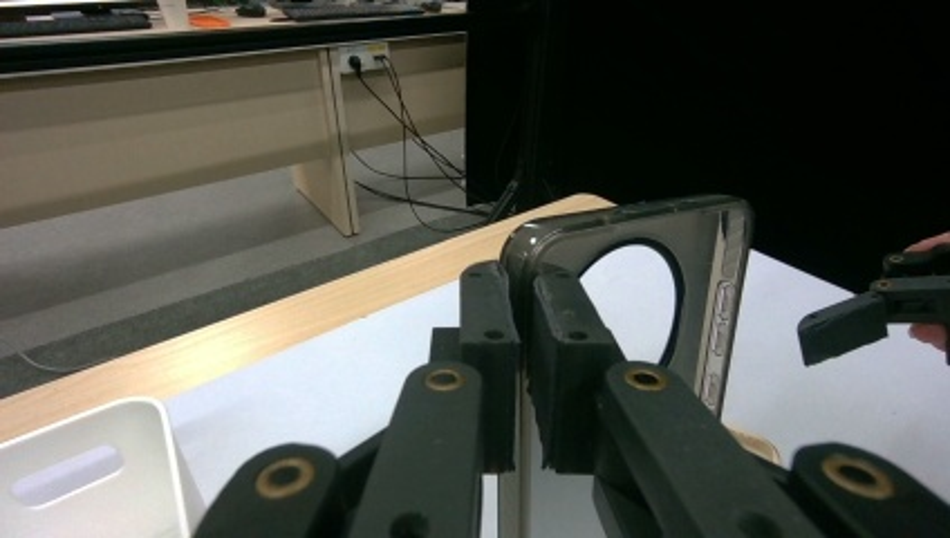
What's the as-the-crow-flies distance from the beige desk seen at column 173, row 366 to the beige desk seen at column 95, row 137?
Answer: 121.9 cm
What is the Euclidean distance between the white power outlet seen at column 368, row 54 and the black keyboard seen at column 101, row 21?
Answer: 71.9 cm
